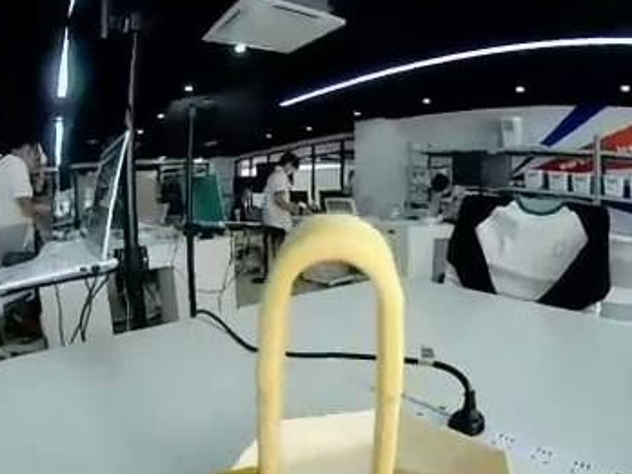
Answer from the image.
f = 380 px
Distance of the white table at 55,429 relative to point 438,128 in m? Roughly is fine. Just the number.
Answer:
5.89
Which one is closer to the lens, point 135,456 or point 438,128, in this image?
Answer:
point 135,456
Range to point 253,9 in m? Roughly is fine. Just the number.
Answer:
2.62
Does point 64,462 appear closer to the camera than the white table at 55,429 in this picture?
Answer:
Yes
